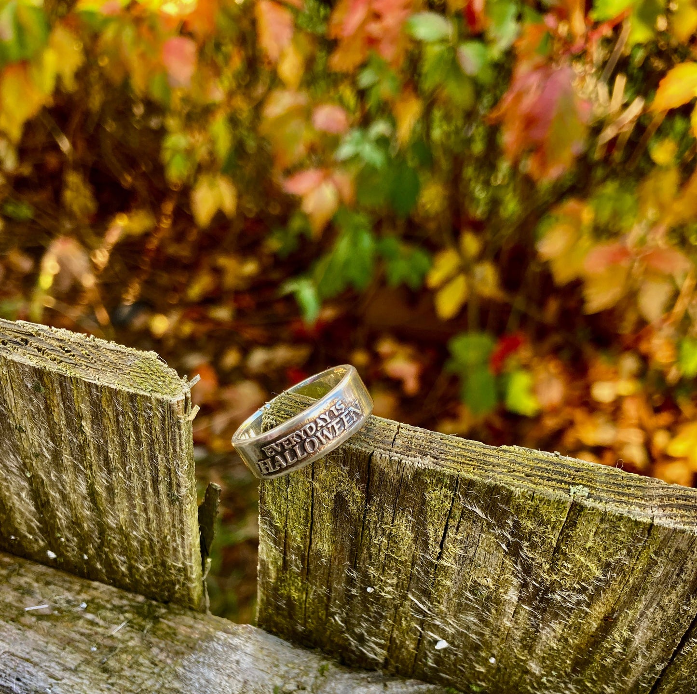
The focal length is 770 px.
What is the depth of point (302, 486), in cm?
30.5
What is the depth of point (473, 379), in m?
0.603
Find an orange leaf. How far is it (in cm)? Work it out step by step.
Position in the image: (321, 205)
Endpoints: (314, 235), (328, 180)
Apparent span = sqrt((328 - 314)**2 + (235 - 180)**2) = 57 px
True span ~ 3.7 cm
Depth = focal length * true span / apparent span = 770 * 3.7 / 57 = 50.0 cm
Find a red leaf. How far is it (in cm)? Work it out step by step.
Position in the image: (543, 119)
Endpoints: (538, 67), (549, 179)
Apparent span = sqrt((549 - 538)**2 + (179 - 67)**2) = 113 px
True span ~ 5.6 cm
Depth = focal length * true span / apparent span = 770 * 5.6 / 113 = 38.2 cm
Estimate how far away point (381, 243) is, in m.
0.624
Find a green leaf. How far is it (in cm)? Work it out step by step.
Position in the image: (347, 256)
Endpoints: (332, 296), (364, 214)
Apparent span = sqrt((364 - 332)**2 + (296 - 214)**2) = 88 px
True span ~ 6.3 cm
Depth = focal length * true span / apparent span = 770 * 6.3 / 88 = 55.1 cm
